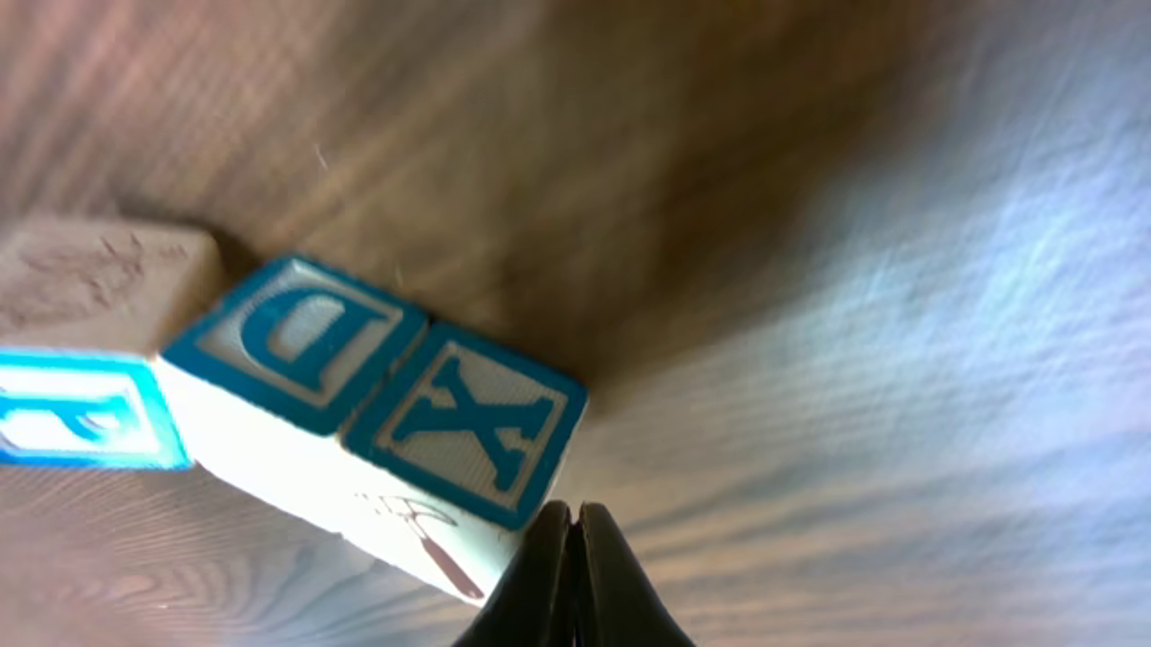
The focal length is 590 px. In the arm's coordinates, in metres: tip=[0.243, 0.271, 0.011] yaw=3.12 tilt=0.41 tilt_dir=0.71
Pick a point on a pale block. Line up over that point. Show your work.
Pale block: pixel (461, 432)
Spot straight below the gripper: (603, 441)
Offset right in the picture ≈ -0.017 m
Offset up in the picture ≈ 0.019 m
Picture right, in the arm's axes = (cos(yaw), sin(yaw)) = (cos(3.12), sin(3.12)) = (-1.000, 0.022)
Picture up, in the arm's axes = (-sin(yaw), cos(yaw)) = (-0.022, -1.000)
Move = offset right · picture right + offset up · picture up = -0.017 · (-1.000, 0.022) + 0.019 · (-0.022, -1.000) = (0.017, -0.019) m
New position = tip + move = (0.243, 0.271) + (0.017, -0.019) = (0.260, 0.252) m
Distance to move = √(0.017² + (-0.019)²) = 0.025 m
Already lined up (within 0.02 m)? 0.025 ≥ 0.02, so no
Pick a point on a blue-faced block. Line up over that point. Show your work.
Blue-faced block: pixel (85, 419)
Spot straight below the gripper: (603, 441)
Offset right in the picture ≈ -0.078 m
Offset up in the picture ≈ 0.015 m
Picture right, in the arm's axes = (cos(yaw), sin(yaw)) = (cos(3.12), sin(3.12)) = (-1.000, 0.022)
Picture up, in the arm's axes = (-sin(yaw), cos(yaw)) = (-0.022, -1.000)
Move = offset right · picture right + offset up · picture up = -0.078 · (-1.000, 0.022) + 0.015 · (-0.022, -1.000) = (0.078, -0.017) m
New position = tip + move = (0.243, 0.271) + (0.078, -0.017) = (0.321, 0.254) m
Distance to move = √(0.078² + (-0.017)²) = 0.080 m
Already lined up (within 0.02 m)? 0.080 ≥ 0.02, so no
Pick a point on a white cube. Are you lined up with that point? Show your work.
White cube: pixel (110, 281)
Spot straight below the gripper: (603, 441)
Offset right in the picture ≈ -0.082 m
Offset up in the picture ≈ 0.031 m
Picture right, in the arm's axes = (cos(yaw), sin(yaw)) = (cos(3.12), sin(3.12)) = (-1.000, 0.022)
Picture up, in the arm's axes = (-sin(yaw), cos(yaw)) = (-0.022, -1.000)
Move = offset right · picture right + offset up · picture up = -0.082 · (-1.000, 0.022) + 0.031 · (-0.022, -1.000) = (0.081, -0.033) m
New position = tip + move = (0.243, 0.271) + (0.081, -0.033) = (0.324, 0.238) m
Distance to move = √(0.081² + (-0.033)²) = 0.087 m
Lined up (within 0.02 m)? 0.087 ≥ 0.02, so no
